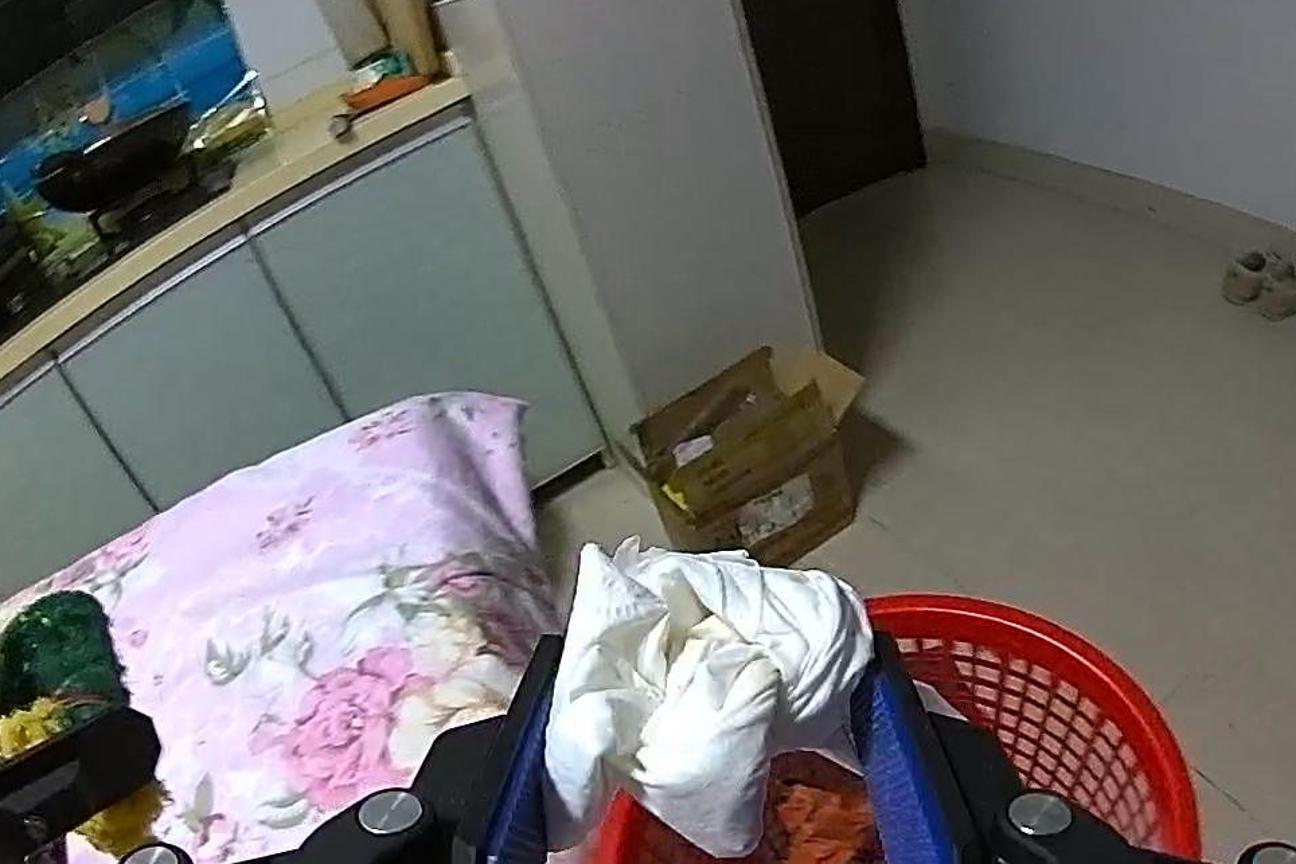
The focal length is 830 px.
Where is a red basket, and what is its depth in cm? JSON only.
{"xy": [1085, 737], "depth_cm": 28.7}
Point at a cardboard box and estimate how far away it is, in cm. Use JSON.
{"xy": [741, 464], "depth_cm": 113.8}
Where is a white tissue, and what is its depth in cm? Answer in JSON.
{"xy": [705, 664], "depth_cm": 10.6}
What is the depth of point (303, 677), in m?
0.35
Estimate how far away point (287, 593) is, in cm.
39.9
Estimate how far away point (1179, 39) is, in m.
1.46
